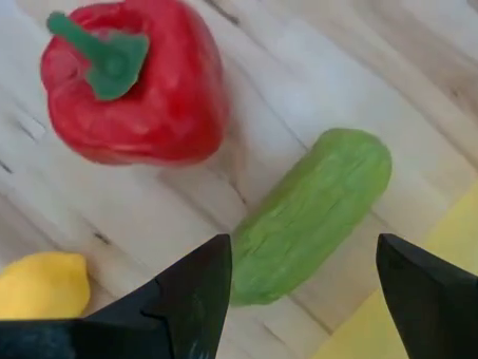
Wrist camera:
Input: Suppose a straight sweep across the picture passes the red pepper at x=138, y=111 and then the green cucumber at x=288, y=235. Does it end on the right or left side?
Output: Right.
Input: Suppose someone rolled the small yellow lemon at x=40, y=289 directly at the red pepper at x=138, y=111. Would it head toward the left or right of the photo?
Output: Right.
Input: Sweeping a vertical line from the image's left edge toward its right, would it reach the green cucumber at x=288, y=235 before the small yellow lemon at x=40, y=289?
Output: No.
Input: Discarding the one that sits higher in the picture, which of the green cucumber at x=288, y=235 or the small yellow lemon at x=40, y=289 is kept?
Output: The small yellow lemon.
Input: If you scatter-plot the objects' pixel coordinates on matplotlib's default y-up axes without inverting them, which of the green cucumber at x=288, y=235 or the small yellow lemon at x=40, y=289 is plotted higher?
Output: The small yellow lemon.
